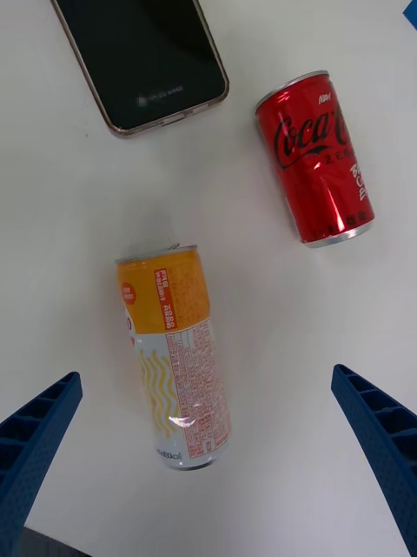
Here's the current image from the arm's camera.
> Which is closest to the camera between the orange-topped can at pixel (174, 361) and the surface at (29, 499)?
surface at (29, 499)
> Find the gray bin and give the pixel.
gray bin not found
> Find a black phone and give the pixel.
(143, 61)
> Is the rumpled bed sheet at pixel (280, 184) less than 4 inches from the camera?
not in the image
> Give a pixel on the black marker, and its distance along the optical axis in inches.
black marker not visible
